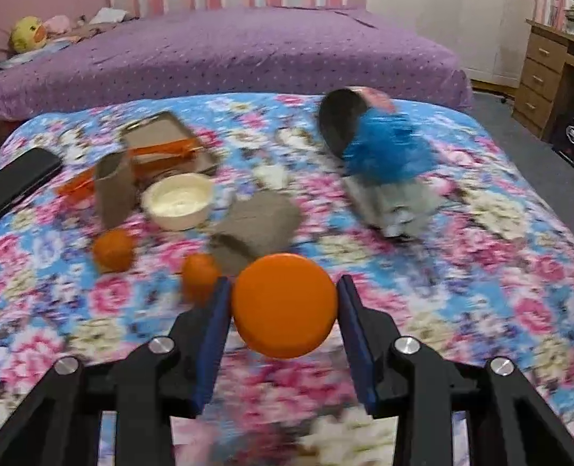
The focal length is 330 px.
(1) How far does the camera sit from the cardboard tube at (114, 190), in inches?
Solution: About 9.2 inches
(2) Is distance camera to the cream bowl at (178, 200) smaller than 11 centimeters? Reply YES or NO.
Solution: NO
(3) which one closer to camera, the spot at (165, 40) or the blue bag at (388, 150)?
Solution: The blue bag at (388, 150)
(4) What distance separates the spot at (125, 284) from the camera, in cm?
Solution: About 21.2 centimeters
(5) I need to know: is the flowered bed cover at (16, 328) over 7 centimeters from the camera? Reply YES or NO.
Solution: YES
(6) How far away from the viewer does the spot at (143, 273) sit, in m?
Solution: About 0.220 meters
